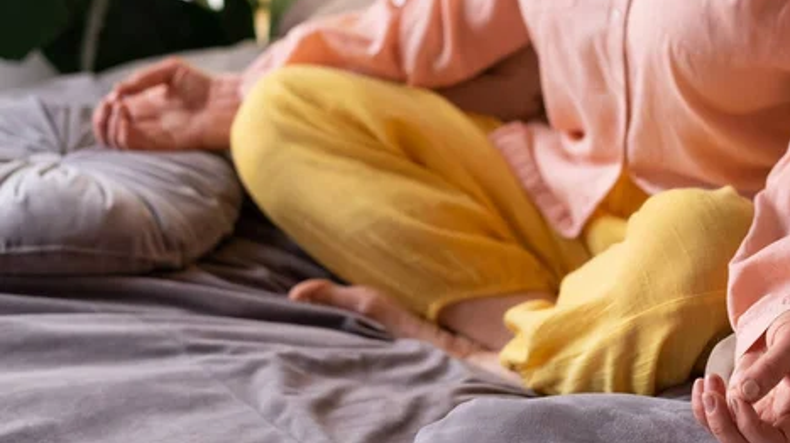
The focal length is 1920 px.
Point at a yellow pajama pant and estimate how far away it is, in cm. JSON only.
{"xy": [486, 234], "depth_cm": 233.7}
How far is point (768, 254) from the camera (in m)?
1.943
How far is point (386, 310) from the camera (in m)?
2.304
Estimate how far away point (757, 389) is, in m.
1.821
